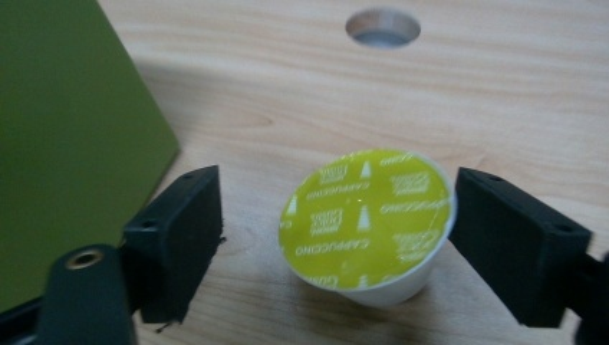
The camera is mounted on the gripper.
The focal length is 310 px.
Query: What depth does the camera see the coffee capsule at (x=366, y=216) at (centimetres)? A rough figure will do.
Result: Its depth is about 9 centimetres.
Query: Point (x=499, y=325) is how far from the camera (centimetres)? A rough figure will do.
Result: Somewhere near 10 centimetres.
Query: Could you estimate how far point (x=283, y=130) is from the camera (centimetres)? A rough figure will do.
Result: 16 centimetres or so.
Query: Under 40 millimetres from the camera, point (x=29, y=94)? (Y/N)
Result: N
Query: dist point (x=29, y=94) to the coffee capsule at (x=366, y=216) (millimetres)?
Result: Around 100 millimetres, point to point.
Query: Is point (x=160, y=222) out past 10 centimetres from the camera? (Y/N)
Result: N
